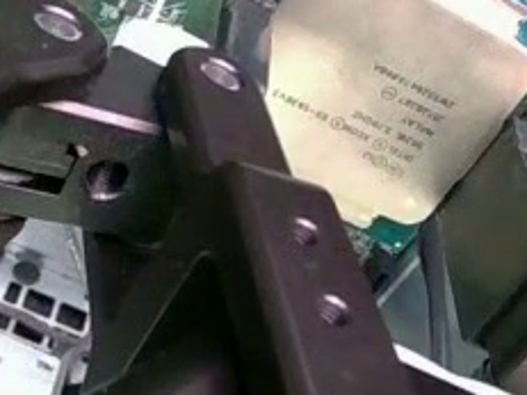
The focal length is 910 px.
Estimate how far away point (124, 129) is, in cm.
10.3
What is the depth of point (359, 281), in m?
0.084
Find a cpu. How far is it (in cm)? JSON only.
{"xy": [400, 90], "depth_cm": 14.6}
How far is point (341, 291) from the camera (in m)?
0.081
